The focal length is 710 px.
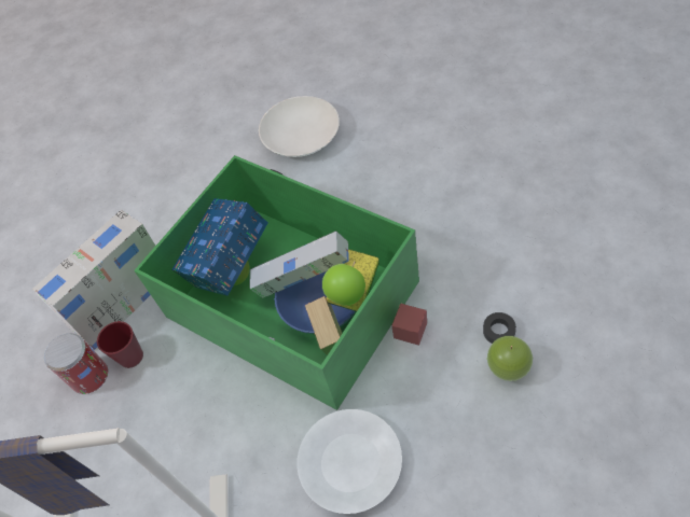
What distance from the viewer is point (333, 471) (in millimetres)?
1190

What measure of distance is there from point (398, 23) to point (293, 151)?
1.583 ft

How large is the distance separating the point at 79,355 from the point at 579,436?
86.3cm

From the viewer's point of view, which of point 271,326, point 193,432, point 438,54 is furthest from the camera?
point 438,54

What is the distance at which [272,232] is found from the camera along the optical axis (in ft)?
4.878

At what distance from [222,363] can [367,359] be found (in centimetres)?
27.2

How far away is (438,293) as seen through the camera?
135.7 centimetres

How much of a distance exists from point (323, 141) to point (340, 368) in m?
0.613

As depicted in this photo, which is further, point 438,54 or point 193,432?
point 438,54

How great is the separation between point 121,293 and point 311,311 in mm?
383

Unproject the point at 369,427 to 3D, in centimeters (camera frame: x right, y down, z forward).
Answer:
(4.1, 28.7, 121.6)

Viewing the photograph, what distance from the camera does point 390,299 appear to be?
1.271m

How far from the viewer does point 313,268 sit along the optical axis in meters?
1.267

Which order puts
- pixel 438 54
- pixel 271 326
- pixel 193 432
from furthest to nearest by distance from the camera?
pixel 438 54 → pixel 271 326 → pixel 193 432

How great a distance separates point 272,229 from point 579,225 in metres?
0.620

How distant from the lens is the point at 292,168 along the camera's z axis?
158.2cm

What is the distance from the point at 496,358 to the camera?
1.201 m

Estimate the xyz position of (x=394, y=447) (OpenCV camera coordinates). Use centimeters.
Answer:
(8.2, 31.4, 118.5)

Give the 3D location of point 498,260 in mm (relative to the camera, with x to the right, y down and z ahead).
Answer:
(298, 3, 1381)

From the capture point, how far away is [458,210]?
1.460 metres

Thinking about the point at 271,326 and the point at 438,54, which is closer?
the point at 271,326

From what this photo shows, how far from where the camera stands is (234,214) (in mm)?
1314
